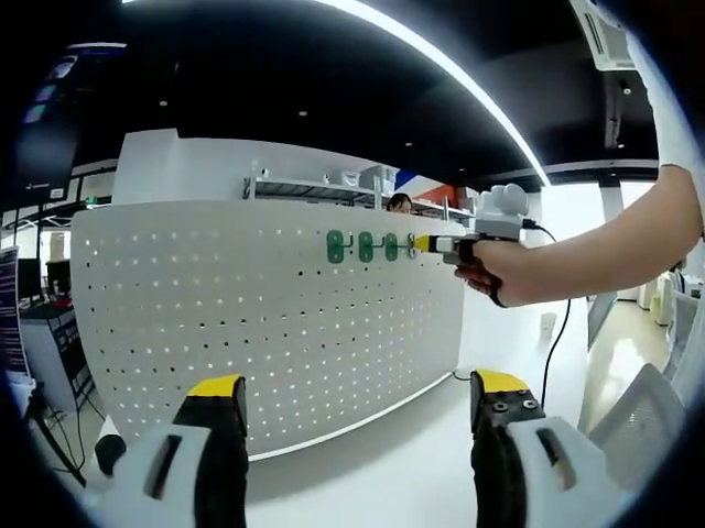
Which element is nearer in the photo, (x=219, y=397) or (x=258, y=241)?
(x=219, y=397)

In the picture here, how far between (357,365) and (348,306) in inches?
3.97

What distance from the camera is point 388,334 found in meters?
0.378

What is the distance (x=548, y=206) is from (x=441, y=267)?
563.0 cm

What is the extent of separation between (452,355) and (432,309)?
0.557 ft

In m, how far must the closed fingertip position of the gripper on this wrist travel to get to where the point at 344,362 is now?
0.226

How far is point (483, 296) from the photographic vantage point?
1421mm

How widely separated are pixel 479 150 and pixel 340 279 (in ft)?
13.393

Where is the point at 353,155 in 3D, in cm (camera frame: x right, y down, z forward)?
(-4.7, -169.8, 320.9)

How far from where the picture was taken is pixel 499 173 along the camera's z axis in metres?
3.941

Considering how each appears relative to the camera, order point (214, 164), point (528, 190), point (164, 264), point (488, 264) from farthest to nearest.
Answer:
1. point (528, 190)
2. point (214, 164)
3. point (488, 264)
4. point (164, 264)

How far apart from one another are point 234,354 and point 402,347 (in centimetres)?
28.4

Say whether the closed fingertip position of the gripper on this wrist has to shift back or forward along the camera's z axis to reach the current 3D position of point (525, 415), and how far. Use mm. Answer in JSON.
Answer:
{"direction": "back", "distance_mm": 69}

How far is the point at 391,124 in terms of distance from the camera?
8.512 feet

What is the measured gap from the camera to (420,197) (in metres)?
4.279

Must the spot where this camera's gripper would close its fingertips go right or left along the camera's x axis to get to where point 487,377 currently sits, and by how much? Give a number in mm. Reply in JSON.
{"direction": "right", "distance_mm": 67}

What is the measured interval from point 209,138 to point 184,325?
9.745 feet

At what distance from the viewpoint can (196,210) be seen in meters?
0.209

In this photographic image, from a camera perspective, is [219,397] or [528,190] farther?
[528,190]

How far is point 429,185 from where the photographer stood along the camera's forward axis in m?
4.408

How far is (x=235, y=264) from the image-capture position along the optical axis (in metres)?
0.240

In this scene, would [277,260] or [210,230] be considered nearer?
[210,230]

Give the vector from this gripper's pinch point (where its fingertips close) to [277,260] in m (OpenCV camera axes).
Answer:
(-0.092, -0.061, 0.144)

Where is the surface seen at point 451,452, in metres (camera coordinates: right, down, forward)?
(0.148, 0.288, 0.257)

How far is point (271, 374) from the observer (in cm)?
26.8

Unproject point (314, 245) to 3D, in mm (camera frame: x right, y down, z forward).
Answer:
(-53, -30, 295)

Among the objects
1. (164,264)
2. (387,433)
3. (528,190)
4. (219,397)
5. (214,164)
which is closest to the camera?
(219,397)
